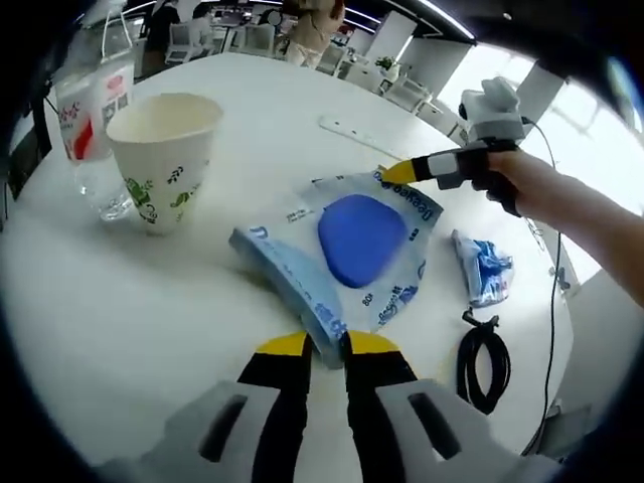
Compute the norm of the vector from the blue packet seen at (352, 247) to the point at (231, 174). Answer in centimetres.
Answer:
12.7 cm
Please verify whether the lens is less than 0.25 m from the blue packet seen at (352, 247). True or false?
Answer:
true
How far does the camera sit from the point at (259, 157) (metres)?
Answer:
0.203 m
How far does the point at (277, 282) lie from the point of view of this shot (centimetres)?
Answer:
12.4 cm
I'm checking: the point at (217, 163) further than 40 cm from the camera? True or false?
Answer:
false
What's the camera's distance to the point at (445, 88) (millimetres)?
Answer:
2783 mm
